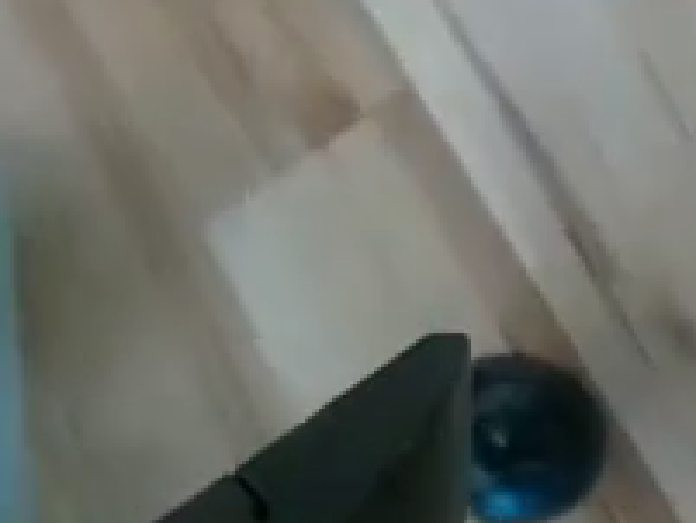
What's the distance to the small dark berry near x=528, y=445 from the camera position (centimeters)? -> 16.6cm
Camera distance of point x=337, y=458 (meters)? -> 0.079m
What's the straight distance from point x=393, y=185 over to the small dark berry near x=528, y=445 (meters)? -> 0.048m
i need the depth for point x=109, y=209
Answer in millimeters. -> 202mm
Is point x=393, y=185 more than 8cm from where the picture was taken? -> yes
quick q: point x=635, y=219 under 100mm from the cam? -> no
